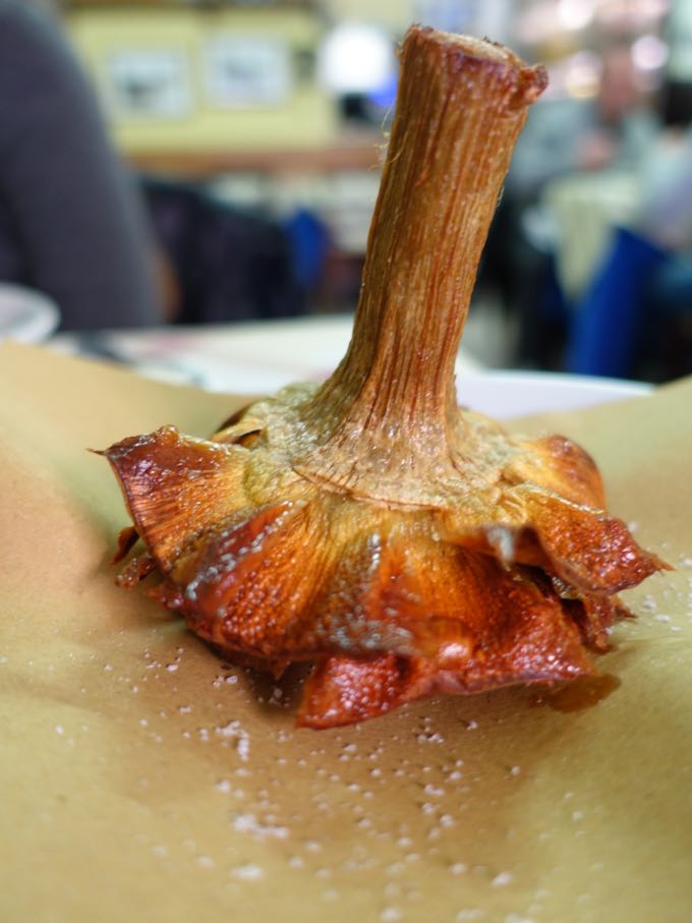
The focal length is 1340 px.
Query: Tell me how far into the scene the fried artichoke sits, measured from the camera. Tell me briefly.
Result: Depth: 0.240 m.
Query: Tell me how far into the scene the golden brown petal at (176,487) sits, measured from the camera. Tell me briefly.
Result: Depth: 0.234 m.
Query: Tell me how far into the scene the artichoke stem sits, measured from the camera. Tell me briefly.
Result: Depth: 0.232 m.
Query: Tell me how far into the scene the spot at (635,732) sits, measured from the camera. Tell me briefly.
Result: Depth: 0.222 m.
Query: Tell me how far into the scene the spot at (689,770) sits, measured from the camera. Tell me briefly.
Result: Depth: 0.215 m.
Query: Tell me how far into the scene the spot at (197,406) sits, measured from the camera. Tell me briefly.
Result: Depth: 0.300 m.
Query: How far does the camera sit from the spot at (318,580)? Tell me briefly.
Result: Close to 0.223 m.
